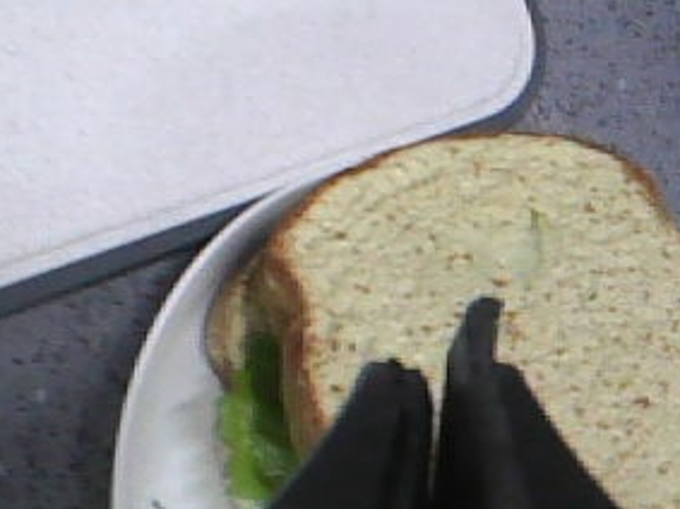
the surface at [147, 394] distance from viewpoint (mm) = 263
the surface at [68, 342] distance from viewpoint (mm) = 279
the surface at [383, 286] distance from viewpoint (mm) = 252
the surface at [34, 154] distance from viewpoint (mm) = 286
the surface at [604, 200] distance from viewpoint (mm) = 277
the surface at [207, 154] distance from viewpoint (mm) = 304
